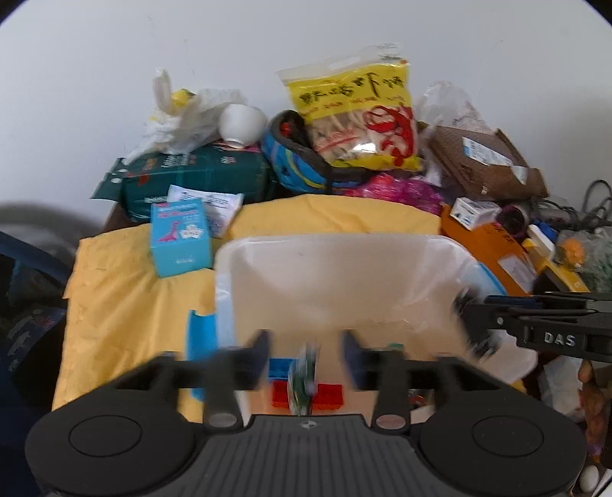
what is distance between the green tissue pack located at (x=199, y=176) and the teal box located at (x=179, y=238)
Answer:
About 150 mm apart.
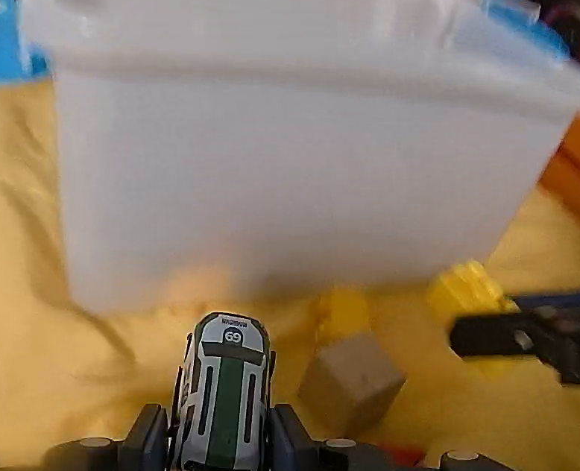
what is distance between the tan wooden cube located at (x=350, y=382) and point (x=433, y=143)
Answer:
About 101 mm apart.
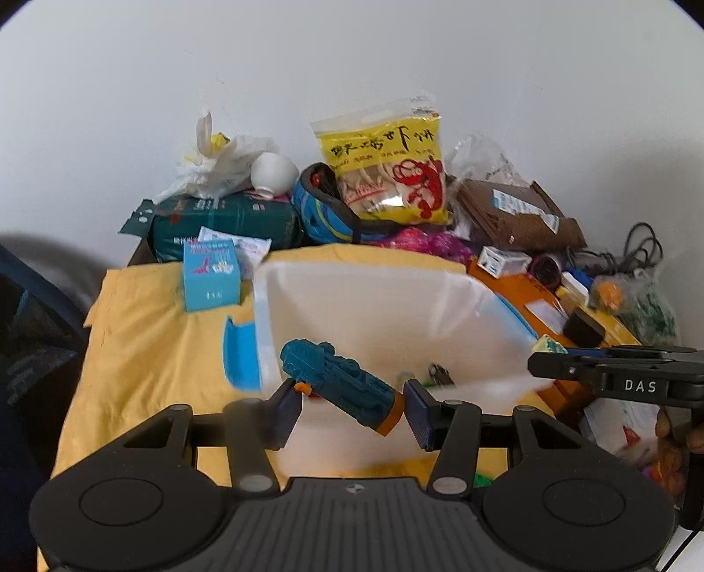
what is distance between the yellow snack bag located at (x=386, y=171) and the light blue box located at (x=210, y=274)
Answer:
About 378 mm apart.
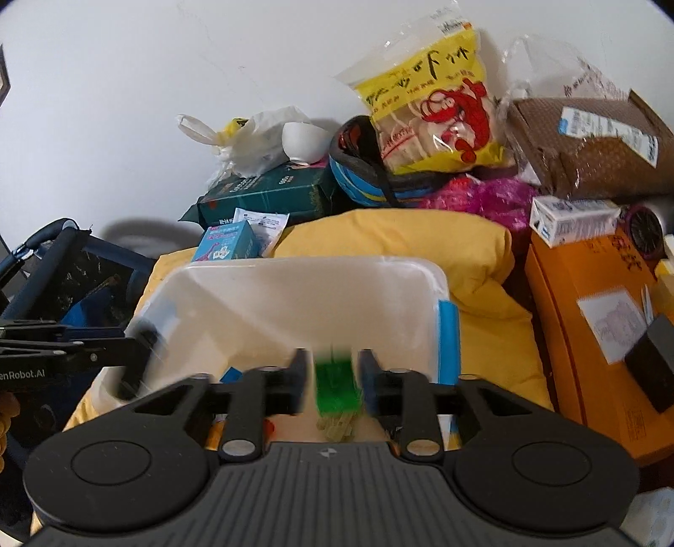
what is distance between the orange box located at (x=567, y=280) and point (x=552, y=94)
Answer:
About 320 mm apart.
